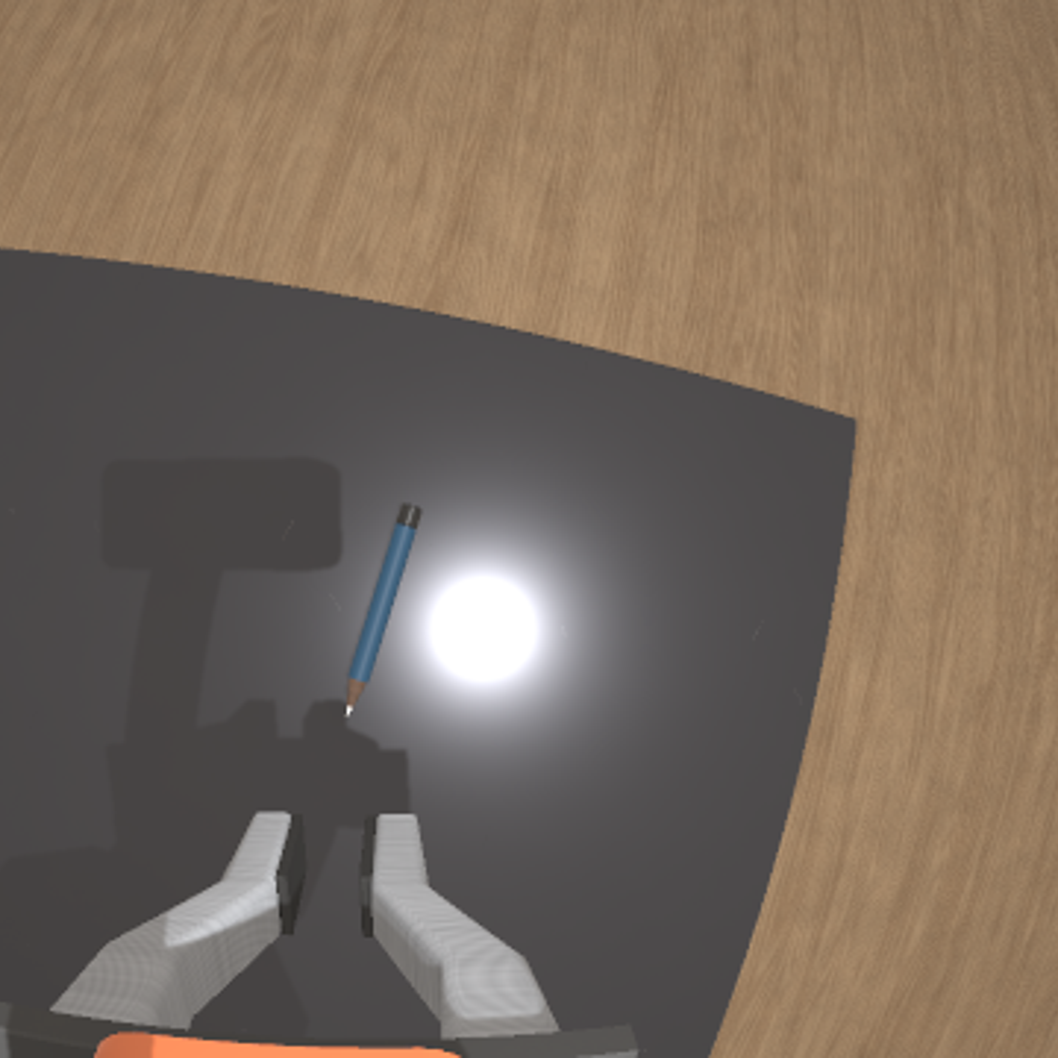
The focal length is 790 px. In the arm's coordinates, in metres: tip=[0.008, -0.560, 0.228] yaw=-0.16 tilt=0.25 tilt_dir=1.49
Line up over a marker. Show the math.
Marker: at (383, 601)
Spot straight below the gripper: (391, 703)
Error right in the picture ≈ -0.002 m
Error up in the picture ≈ 0.051 m
Picture right, in the arm's axes = (cos(yaw), sin(yaw)) = (cos(-0.16), sin(-0.16)) = (0.987, -0.159)
Picture up, in the arm's axes = (-sin(yaw), cos(yaw)) = (0.159, 0.987)
Move = error right × picture right + error up × picture up = -0.002 × (0.987, -0.159) + 0.051 × (0.159, 0.987) = (0.006, 0.051) m
New position = tip + move = (0.008, -0.560) + (0.006, 0.051) = (0.014, -0.509) m
Distance to move = √(0.006² + 0.051²) = 0.051 m
Lined up to begin with (within 0.02 m)? 0.051 ≥ 0.02, so no
